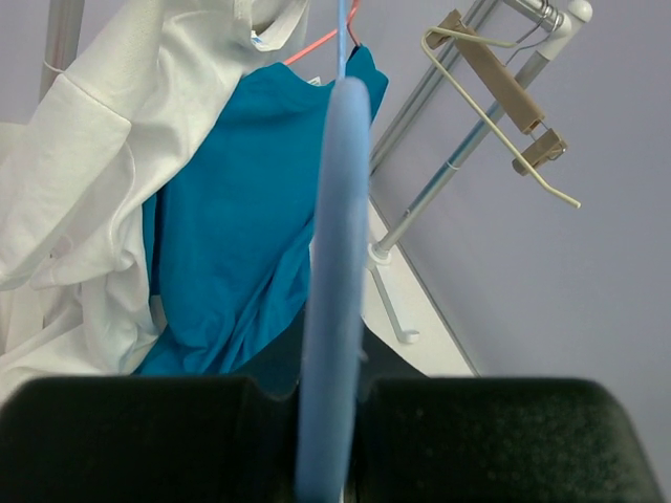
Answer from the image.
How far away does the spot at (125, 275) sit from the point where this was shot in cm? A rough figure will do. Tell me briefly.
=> Relative to the camera, the spot at (125, 275) sits at a depth of 33 cm.
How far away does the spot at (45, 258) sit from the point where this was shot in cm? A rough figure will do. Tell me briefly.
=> Relative to the camera, the spot at (45, 258) sits at a depth of 27 cm.
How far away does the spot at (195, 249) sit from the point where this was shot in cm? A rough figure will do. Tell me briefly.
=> Relative to the camera, the spot at (195, 249) sits at a depth of 41 cm.
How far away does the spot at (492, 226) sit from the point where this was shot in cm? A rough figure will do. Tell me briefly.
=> Relative to the camera, the spot at (492, 226) sits at a depth of 79 cm.
